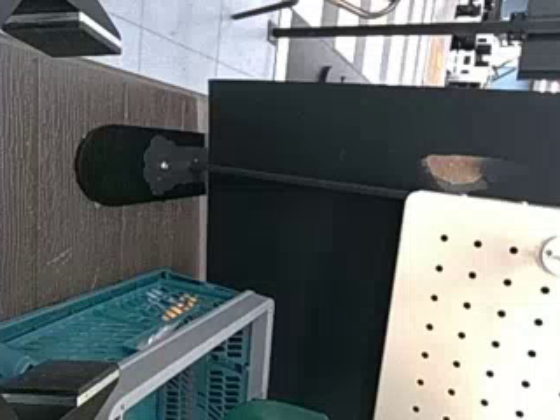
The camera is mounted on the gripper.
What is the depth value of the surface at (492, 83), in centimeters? 263.7 cm
